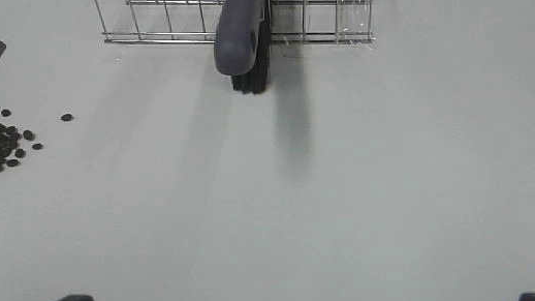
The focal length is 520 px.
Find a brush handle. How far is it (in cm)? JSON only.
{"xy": [238, 28], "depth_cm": 36.1}
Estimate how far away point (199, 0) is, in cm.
59.7
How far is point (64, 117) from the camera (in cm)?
50.5
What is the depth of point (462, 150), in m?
0.47
